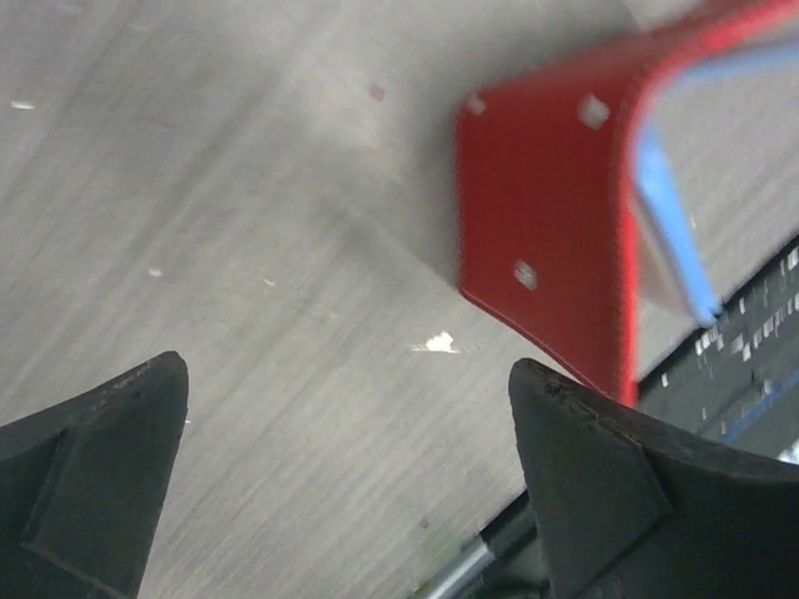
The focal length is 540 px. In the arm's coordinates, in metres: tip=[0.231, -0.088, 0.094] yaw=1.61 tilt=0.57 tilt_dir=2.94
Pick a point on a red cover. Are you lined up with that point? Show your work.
Red cover: at (548, 125)
Going straight down, the gripper lands at: (320, 283)
Gap right in the picture ≈ 0.059 m
Gap up in the picture ≈ 0.064 m
Picture right, in the arm's axes = (cos(yaw), sin(yaw)) = (cos(1.61), sin(1.61)) = (-0.039, 0.999)
Picture up, in the arm's axes = (-sin(yaw), cos(yaw)) = (-0.999, -0.039)
Move = gap right × picture right + gap up × picture up = 0.059 × (-0.039, 0.999) + 0.064 × (-0.999, -0.039) = (-0.066, 0.056) m
New position = tip + move = (0.231, -0.088) + (-0.066, 0.056) = (0.165, -0.032) m
Length of the move = √((-0.066)² + 0.056²) = 0.087 m
Lined up (within 0.02 m)? 0.087 ≥ 0.02, so no
